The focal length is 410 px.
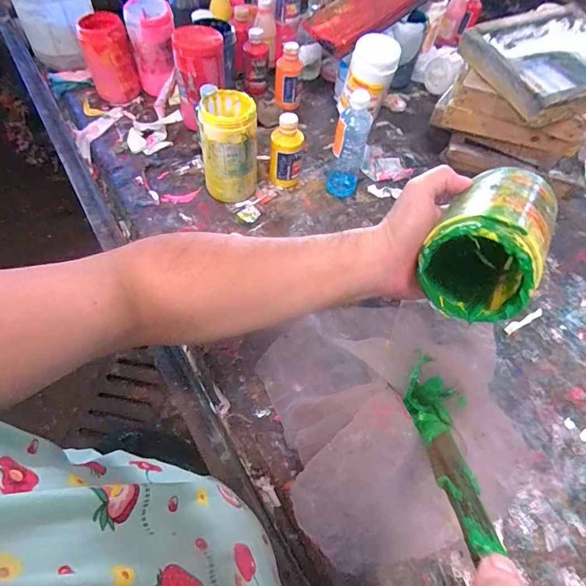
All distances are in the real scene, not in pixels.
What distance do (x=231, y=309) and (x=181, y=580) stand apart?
0.683 feet

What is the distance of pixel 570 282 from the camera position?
0.733 m

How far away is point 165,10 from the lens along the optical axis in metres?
0.857

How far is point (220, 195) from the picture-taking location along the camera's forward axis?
2.500 ft

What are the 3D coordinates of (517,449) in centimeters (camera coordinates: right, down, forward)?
(29.3, 20.5, 53.2)

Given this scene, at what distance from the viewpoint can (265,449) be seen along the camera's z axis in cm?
51.4

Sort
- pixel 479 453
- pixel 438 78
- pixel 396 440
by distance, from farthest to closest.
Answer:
pixel 438 78, pixel 479 453, pixel 396 440

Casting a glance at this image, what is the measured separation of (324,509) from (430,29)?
119.5 cm

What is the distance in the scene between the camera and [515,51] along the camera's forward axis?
32.83 inches

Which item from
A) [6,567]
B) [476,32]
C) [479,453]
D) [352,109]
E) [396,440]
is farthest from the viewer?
[476,32]

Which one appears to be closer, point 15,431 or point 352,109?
point 15,431

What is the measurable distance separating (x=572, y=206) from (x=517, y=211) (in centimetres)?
68.8

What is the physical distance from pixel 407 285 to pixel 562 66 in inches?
30.02

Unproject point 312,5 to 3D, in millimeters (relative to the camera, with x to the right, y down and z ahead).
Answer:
(45, -682, 988)

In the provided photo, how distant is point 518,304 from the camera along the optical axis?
323 millimetres

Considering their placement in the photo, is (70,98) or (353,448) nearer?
(353,448)

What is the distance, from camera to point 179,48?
76.4cm

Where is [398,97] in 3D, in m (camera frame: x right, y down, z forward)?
(0.269, -0.498, 1.061)

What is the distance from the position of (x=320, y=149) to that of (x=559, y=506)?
75.1 centimetres

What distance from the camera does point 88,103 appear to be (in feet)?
3.106

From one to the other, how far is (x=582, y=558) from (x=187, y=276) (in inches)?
21.44

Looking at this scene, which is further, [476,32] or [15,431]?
[476,32]

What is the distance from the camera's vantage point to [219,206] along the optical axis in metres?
0.778
